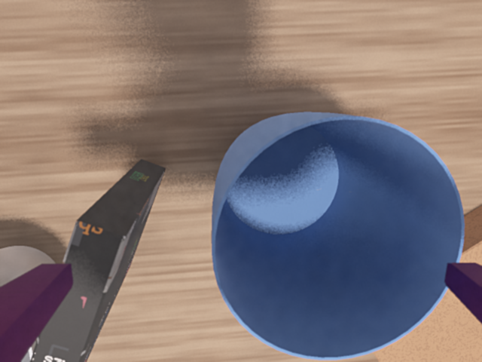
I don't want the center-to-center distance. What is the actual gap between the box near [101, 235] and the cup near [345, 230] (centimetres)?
2.7
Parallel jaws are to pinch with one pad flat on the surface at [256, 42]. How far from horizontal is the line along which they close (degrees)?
90
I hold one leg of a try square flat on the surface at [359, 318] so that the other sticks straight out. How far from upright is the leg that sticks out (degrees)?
89
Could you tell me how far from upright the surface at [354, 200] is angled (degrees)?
6
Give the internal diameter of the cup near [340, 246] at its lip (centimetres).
8.5
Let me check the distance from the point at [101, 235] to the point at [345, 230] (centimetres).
14.1
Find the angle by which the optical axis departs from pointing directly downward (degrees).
13
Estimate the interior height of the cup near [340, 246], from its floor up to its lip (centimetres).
10.9
